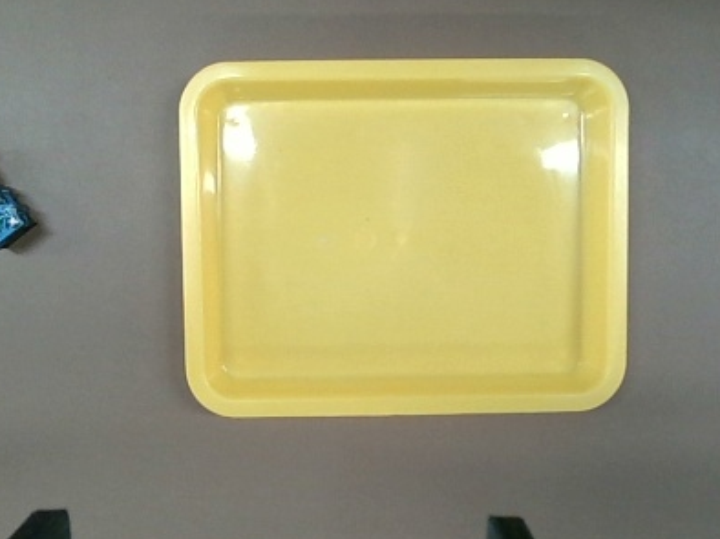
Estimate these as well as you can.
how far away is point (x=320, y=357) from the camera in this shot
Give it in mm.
558 mm

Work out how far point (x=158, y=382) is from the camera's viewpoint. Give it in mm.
553 mm

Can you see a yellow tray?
Yes

